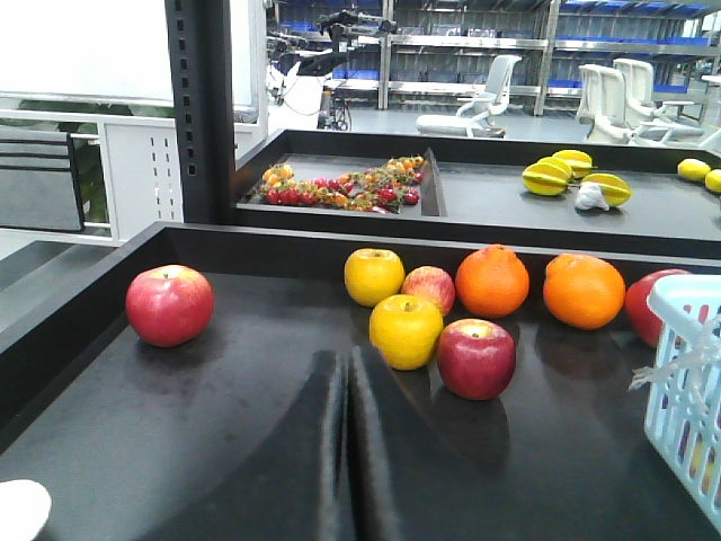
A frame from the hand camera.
For a person facing the camera, which one is on their right, the dark red apple seen at (x=475, y=358) or the lone red apple seen at (x=170, y=304)?
the lone red apple
A person facing the same way as the camera: which side of the dark red apple seen at (x=475, y=358) is the lone red apple seen at (x=170, y=304) on for them, left or right?
left
If this photo were printed on thin paper and viewed from the front, which side would the basket seen at (x=694, y=372) be on, right or left?
right
